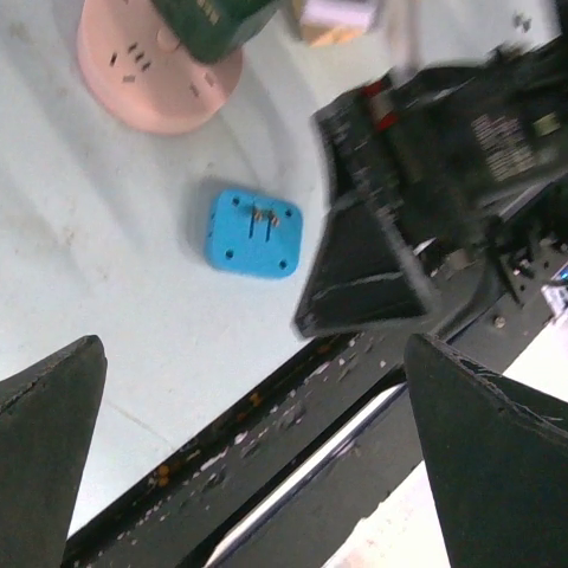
The blue folding extension socket located at x=256, y=224 is the target. Which way does the round pink plastic power socket located at x=165, y=91 have to move in the image to reach it, right or left? Format: JSON
=> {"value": "right"}
In image coordinates, must the round pink plastic power socket located at x=165, y=91 move up or down to reach the blue folding extension socket located at x=256, y=224? Format: JSON
=> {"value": "down"}
Is the blue folding extension socket located at x=256, y=224 too wide for a 3.1 centimeters grip? Format: JSON
=> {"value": true}
